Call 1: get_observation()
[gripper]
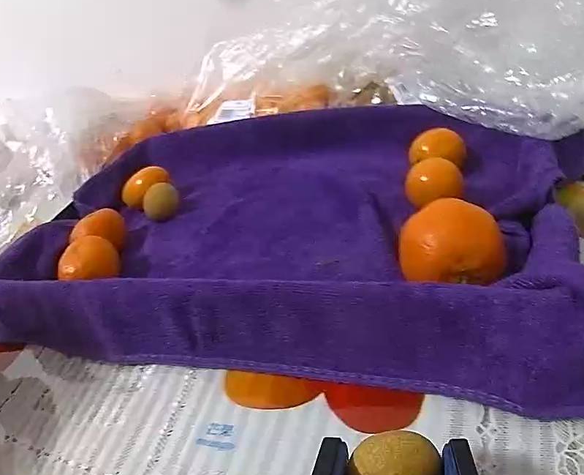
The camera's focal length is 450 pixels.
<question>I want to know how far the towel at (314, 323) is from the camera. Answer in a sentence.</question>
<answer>Measured from the camera, the towel at (314, 323) is 15.8 cm away.</answer>
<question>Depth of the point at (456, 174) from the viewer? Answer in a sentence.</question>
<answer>The depth at the point at (456, 174) is 22.5 cm.</answer>
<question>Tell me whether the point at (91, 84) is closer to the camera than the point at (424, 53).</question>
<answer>no</answer>
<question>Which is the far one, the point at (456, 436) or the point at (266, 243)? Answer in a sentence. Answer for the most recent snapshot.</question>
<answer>Comparing the point at (266, 243) and the point at (456, 436), the more distant object is the point at (266, 243).</answer>
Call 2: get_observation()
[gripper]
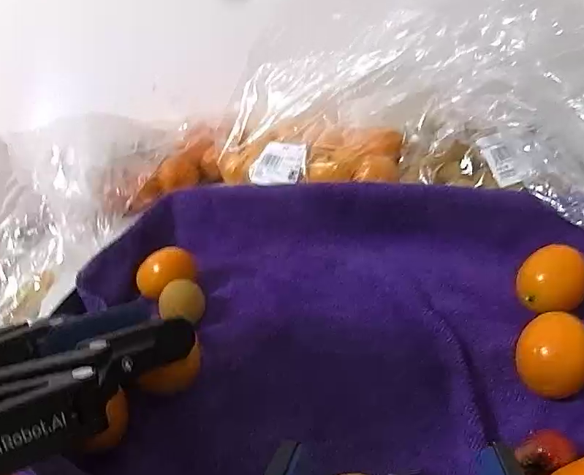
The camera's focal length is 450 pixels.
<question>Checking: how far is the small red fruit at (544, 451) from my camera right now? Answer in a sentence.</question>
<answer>Along the camera's viewing axis, the small red fruit at (544, 451) is 10.6 cm out.</answer>
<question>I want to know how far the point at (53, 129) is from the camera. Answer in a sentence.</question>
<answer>The point at (53, 129) has a depth from the camera of 36.5 cm.</answer>
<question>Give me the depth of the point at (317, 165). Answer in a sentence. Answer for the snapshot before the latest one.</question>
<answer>The point at (317, 165) lies at roughly 32.5 cm from the camera.</answer>
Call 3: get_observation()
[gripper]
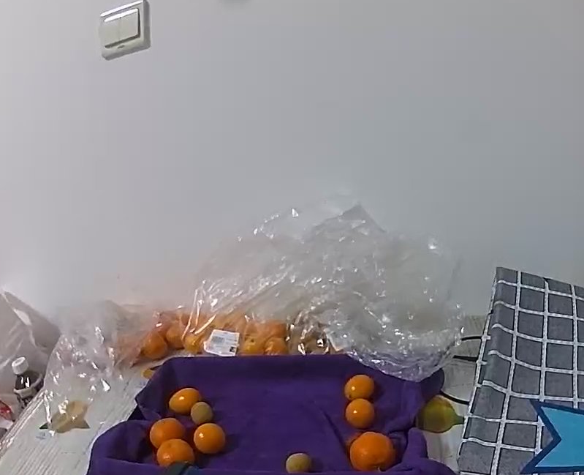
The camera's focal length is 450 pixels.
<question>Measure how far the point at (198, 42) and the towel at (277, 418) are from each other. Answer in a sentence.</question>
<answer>The distance from the point at (198, 42) to the towel at (277, 418) is 55.7 cm.</answer>
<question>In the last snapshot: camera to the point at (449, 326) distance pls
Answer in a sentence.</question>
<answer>The distance between the lens and the point at (449, 326) is 50.5 cm.</answer>
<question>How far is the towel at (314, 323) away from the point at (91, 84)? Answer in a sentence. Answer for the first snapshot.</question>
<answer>The point at (91, 84) lies at a distance from the towel at (314, 323) of about 61.8 cm.</answer>
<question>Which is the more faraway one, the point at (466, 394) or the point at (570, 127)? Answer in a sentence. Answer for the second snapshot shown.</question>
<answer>Looking at the point at (466, 394) and the point at (570, 127), the one further back is the point at (570, 127).</answer>
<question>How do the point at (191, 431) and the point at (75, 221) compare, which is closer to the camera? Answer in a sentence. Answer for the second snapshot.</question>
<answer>Between the point at (191, 431) and the point at (75, 221), the one closer to the camera is the point at (191, 431).</answer>
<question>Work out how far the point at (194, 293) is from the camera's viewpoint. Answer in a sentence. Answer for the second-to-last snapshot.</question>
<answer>The depth at the point at (194, 293) is 23.9 cm.</answer>
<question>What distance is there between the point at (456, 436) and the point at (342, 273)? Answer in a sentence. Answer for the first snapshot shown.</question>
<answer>In the real scene, the point at (456, 436) and the point at (342, 273) are separated by 9.8 cm, point to point.</answer>
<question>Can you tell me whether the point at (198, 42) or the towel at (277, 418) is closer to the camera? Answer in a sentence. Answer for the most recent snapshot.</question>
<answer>Between the point at (198, 42) and the towel at (277, 418), the one that comes first in depth is the towel at (277, 418).</answer>
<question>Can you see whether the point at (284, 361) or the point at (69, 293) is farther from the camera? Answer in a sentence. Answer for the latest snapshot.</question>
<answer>Looking at the point at (284, 361) and the point at (69, 293), the one further back is the point at (69, 293).</answer>
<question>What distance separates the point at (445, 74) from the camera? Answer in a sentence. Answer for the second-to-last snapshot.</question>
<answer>Measured from the camera, the point at (445, 74) is 30.3 cm away.</answer>
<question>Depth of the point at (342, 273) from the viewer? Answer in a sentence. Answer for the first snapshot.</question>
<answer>The camera is separated from the point at (342, 273) by 21.0 cm.</answer>
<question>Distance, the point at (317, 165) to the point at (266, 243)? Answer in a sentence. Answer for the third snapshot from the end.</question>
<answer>As the crow flies, the point at (317, 165) to the point at (266, 243) is 9.6 cm.</answer>
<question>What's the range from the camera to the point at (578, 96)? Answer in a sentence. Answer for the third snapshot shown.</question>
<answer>In camera coordinates, the point at (578, 96) has a depth of 57.3 cm.</answer>
